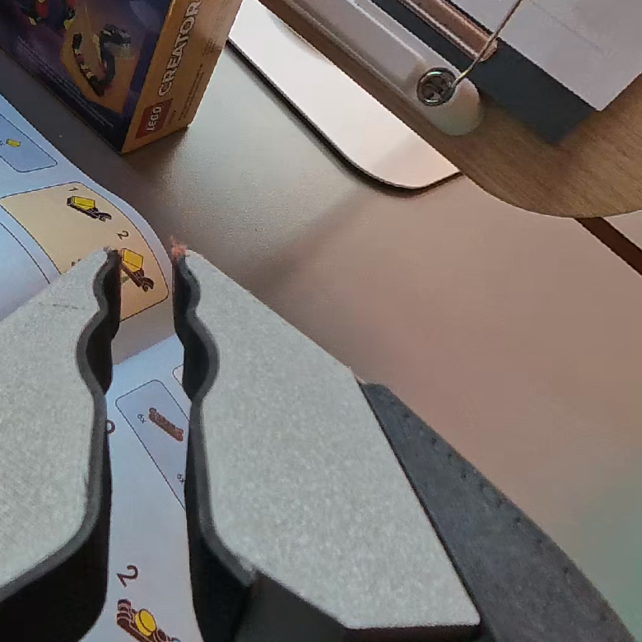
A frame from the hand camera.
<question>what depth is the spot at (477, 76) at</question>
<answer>It's roughly 23.9 cm from the lens.</answer>
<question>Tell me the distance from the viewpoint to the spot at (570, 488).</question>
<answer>Depth: 25.8 cm.</answer>
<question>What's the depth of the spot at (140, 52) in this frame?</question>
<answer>Roughly 21.4 cm from the viewpoint.</answer>
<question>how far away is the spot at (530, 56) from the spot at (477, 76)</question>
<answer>Estimated: 1.6 cm.</answer>
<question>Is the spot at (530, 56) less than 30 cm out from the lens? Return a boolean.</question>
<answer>true</answer>
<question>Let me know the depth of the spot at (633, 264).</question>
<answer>It's 37.1 cm away.</answer>
